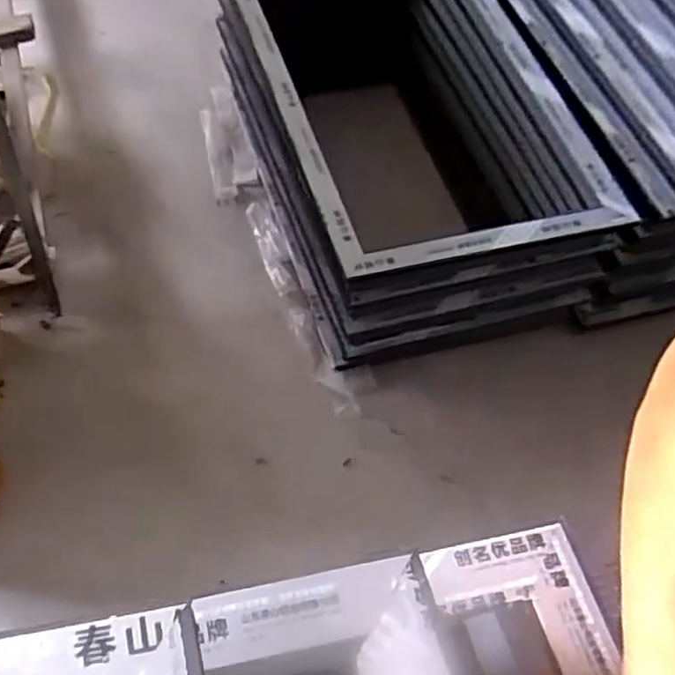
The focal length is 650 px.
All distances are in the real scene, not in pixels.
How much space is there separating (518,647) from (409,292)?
0.92 metres

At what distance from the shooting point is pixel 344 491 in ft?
4.46

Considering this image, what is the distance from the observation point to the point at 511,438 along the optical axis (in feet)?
4.64

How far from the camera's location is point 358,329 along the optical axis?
4.301 ft

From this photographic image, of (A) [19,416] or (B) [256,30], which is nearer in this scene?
(A) [19,416]

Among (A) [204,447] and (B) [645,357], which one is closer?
(A) [204,447]

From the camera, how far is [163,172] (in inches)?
72.81

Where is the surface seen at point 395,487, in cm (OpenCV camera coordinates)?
(11.2, 31.7, 136.7)

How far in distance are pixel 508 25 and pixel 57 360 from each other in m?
1.17

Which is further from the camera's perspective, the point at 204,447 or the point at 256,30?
the point at 256,30

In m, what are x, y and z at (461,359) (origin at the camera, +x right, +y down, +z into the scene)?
(0.253, 0.060, 1.496)

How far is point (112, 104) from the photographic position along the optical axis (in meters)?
1.84

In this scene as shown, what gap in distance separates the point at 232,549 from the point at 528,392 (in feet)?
2.30

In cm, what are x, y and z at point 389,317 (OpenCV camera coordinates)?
(8.9, -2.9, 131.2)

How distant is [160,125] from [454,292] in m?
1.06

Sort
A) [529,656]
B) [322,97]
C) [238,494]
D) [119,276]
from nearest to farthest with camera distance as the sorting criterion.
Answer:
[529,656], [238,494], [119,276], [322,97]

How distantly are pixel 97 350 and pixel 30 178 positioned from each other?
531 mm

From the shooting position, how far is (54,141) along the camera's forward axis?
1742 mm

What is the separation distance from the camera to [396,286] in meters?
1.27

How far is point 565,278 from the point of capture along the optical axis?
141.6cm

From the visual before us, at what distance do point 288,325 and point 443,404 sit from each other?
392 millimetres

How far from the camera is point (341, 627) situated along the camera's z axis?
0.31m

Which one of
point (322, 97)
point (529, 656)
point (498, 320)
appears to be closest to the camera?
point (529, 656)
